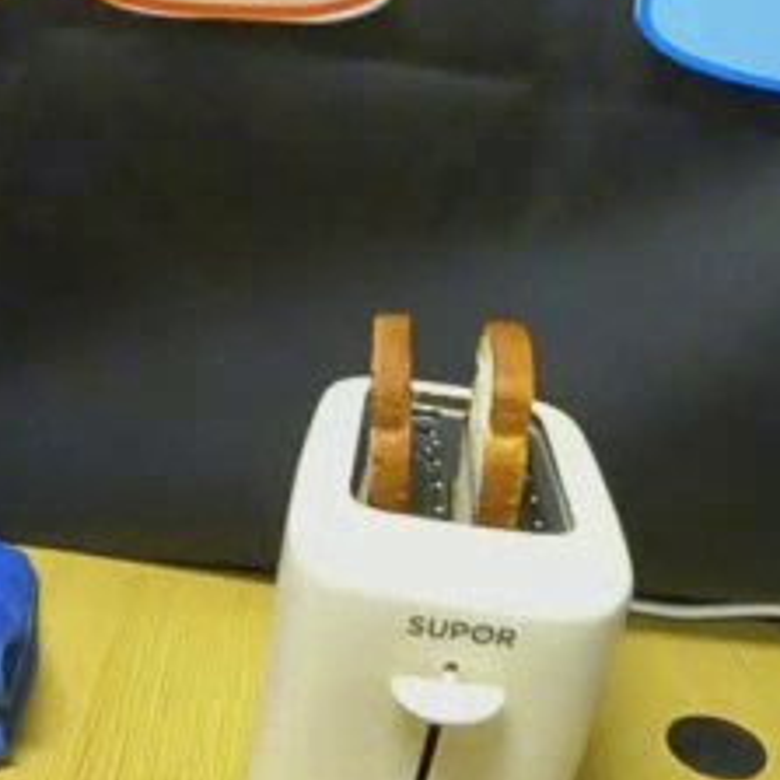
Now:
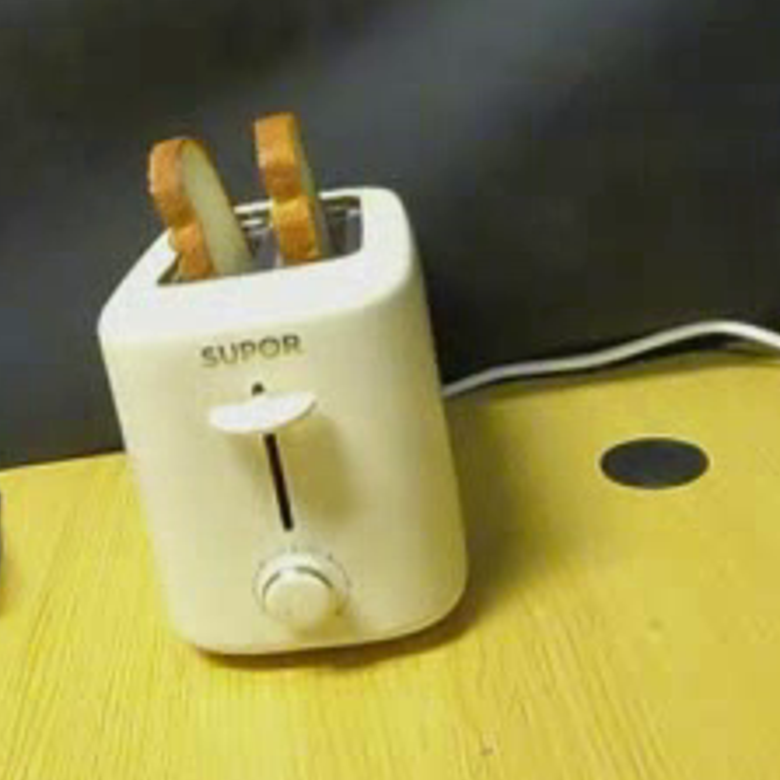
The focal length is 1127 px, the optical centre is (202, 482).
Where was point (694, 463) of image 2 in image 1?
[752, 756]
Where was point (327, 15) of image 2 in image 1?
[560, 202]
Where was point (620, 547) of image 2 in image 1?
out of view
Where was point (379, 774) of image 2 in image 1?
out of view
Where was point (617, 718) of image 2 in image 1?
out of view
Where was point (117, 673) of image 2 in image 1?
out of view
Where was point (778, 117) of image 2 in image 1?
out of view
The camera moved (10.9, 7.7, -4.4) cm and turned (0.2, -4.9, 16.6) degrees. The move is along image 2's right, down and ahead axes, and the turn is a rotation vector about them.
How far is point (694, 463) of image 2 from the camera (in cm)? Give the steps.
Match in image 1: (752, 756)
Lens distortion: too large to triangulate
Depth ≈ 53.0 cm
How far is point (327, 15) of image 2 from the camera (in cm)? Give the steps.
Match in image 1: (560, 202)
Lens distortion: too large to triangulate
Depth ≈ 58.0 cm
